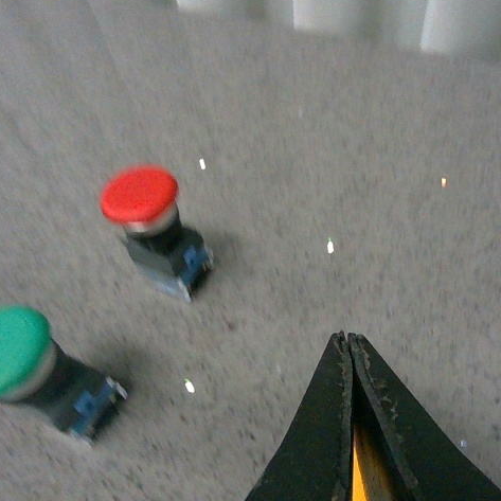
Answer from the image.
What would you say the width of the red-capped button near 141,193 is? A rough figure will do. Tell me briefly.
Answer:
My estimate is 37 millimeters.
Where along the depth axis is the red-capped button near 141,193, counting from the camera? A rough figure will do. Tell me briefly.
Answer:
Depth: 204 millimeters.
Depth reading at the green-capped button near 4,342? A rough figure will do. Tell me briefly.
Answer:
Roughly 159 millimeters.
